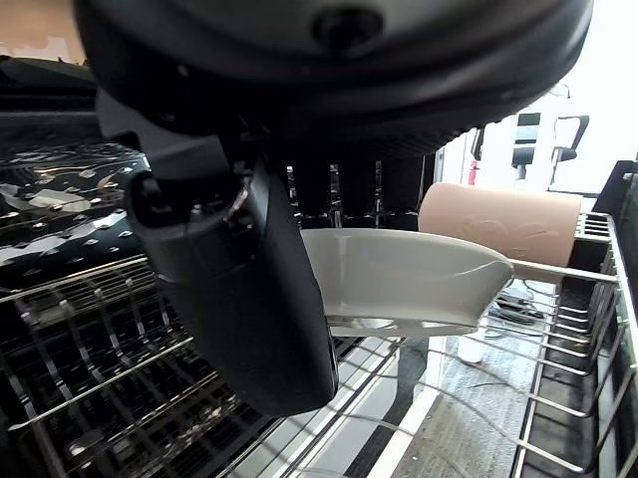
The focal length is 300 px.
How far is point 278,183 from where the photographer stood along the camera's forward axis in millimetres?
61

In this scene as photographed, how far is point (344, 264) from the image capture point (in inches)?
3.81

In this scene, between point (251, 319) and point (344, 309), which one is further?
point (344, 309)

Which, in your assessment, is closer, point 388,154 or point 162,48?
point 162,48

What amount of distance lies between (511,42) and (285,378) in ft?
0.253

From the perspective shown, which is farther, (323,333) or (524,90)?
(323,333)

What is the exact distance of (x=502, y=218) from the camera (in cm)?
22.5

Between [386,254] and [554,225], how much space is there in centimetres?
18.0

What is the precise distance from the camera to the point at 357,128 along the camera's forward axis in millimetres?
53

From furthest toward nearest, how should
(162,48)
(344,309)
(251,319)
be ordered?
(344,309), (251,319), (162,48)

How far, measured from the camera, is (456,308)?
111 millimetres

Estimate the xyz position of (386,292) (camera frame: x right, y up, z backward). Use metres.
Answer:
(0.023, -0.014, -0.100)

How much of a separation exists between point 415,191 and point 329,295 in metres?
0.050

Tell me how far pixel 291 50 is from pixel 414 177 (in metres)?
0.075

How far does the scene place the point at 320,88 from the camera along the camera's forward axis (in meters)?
0.046

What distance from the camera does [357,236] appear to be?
97 millimetres

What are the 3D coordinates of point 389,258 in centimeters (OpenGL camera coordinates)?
(2.4, -0.3, -9.8)

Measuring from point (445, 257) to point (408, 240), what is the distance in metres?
0.015

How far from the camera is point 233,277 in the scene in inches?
2.16

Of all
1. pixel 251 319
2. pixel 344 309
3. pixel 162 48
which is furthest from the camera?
pixel 344 309

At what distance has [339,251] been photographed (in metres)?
0.096

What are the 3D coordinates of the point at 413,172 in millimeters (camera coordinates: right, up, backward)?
(33, 27, -105)
